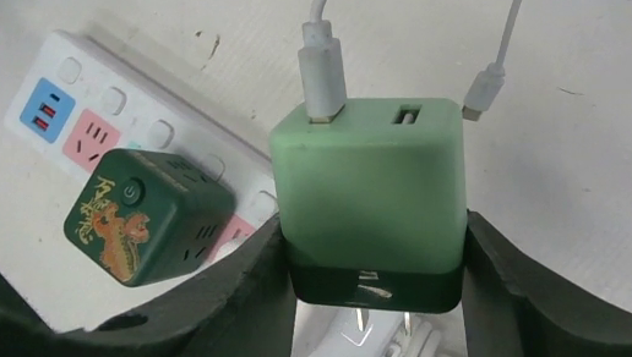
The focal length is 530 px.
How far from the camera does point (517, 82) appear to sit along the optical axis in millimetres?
296

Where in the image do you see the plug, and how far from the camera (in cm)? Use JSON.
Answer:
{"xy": [369, 180], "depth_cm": 11.1}

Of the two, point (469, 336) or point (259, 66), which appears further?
point (259, 66)

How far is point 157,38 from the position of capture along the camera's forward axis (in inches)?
15.04

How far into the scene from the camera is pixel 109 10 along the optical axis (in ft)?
1.301

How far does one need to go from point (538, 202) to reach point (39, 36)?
0.375 meters

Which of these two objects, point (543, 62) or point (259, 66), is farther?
point (259, 66)

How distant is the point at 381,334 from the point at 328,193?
0.674ft

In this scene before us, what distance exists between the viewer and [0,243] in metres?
0.426

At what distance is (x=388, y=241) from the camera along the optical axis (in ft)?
0.380

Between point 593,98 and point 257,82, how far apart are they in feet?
0.686

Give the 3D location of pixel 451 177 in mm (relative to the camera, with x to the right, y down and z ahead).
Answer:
(29, 0, 109)

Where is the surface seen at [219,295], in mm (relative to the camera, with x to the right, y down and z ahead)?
(-15, 19, 90)

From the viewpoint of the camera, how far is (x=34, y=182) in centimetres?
41.6

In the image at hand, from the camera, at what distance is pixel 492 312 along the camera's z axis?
0.094m

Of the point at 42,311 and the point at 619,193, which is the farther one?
the point at 42,311

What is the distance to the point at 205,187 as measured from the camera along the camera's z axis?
30.2 centimetres

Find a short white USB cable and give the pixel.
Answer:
(322, 80)

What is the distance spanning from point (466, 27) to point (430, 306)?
0.232 metres
